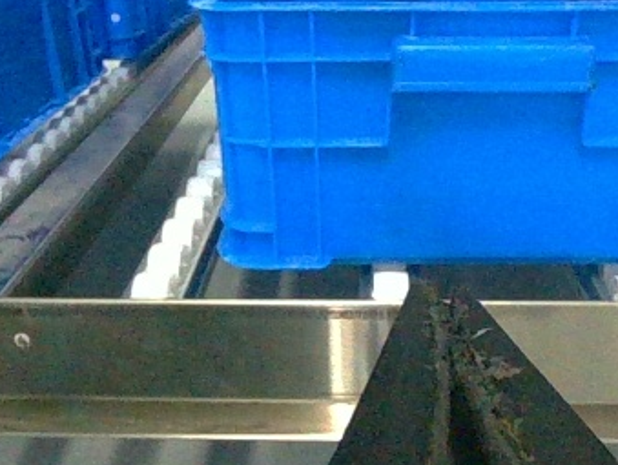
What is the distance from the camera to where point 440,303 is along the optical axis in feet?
0.306

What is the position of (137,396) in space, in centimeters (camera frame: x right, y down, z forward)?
(-9.7, 9.3, 42.9)

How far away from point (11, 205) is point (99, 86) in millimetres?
298

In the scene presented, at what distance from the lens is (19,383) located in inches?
17.11

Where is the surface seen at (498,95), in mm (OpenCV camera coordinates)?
(103, -75, 387)

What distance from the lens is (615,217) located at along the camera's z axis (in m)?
0.424

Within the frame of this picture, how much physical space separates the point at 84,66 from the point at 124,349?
0.485 metres

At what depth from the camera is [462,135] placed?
0.400m

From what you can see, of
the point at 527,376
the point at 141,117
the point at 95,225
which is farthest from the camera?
the point at 141,117

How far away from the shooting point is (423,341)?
85mm

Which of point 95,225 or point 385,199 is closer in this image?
point 385,199

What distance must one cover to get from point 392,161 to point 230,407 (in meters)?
0.167

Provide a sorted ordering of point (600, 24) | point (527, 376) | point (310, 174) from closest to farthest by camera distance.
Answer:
1. point (527, 376)
2. point (600, 24)
3. point (310, 174)

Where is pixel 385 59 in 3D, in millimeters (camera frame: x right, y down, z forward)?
(40, -92, 377)

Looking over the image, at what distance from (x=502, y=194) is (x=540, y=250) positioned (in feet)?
0.158

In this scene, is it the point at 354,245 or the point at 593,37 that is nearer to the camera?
the point at 593,37

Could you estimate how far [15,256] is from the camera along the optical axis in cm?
46.4

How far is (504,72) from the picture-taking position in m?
0.367

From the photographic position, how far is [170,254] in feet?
1.692

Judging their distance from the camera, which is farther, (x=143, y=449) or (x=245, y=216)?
(x=143, y=449)

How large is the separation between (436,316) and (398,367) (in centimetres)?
1.0

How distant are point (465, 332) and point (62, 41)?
75.5cm

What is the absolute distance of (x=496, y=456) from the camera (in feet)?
0.229
